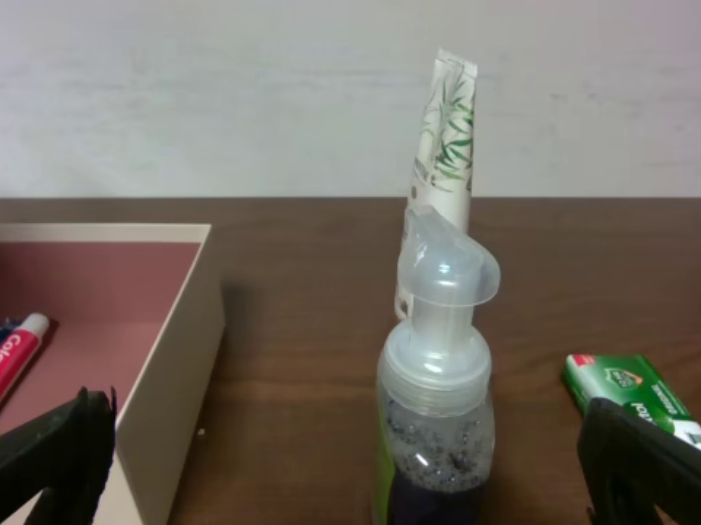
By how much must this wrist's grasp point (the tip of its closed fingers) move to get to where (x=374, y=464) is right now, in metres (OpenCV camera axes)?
(0.016, 0.085, 0.186)

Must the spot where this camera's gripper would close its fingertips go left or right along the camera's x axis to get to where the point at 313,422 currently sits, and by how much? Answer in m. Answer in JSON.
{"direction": "left", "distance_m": 0.023}

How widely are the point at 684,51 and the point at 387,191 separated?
37.2 cm

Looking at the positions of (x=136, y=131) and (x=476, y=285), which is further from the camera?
(x=136, y=131)

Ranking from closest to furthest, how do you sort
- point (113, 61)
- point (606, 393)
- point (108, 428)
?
point (108, 428) → point (606, 393) → point (113, 61)

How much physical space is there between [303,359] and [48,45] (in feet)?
1.50

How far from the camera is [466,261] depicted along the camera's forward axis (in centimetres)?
15.8

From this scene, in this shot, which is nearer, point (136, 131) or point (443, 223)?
point (443, 223)

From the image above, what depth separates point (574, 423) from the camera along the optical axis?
309 millimetres

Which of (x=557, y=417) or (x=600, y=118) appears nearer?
(x=557, y=417)

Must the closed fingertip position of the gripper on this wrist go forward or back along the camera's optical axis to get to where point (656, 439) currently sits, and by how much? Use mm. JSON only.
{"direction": "back", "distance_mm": 20}

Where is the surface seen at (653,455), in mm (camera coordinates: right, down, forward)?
(47, 30, 74)

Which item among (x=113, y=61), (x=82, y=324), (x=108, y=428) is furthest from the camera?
(x=113, y=61)

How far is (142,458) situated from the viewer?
209 mm

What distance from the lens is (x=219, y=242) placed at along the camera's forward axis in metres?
0.51

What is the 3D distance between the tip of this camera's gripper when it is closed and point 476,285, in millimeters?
78

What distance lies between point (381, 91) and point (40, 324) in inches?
16.36

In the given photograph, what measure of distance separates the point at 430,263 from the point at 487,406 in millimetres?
59

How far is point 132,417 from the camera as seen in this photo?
19.8 cm

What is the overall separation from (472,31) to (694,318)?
362 mm

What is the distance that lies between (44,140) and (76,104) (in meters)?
0.07

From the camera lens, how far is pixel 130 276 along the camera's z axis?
0.36 m

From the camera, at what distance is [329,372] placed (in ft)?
1.13

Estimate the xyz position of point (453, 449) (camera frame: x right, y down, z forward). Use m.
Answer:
(0.036, 0.065, 0.165)

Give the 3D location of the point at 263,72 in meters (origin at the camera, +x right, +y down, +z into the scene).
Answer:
(-0.098, -0.216, 0.535)

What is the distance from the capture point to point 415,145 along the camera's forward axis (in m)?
0.58

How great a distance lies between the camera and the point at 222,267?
467 millimetres
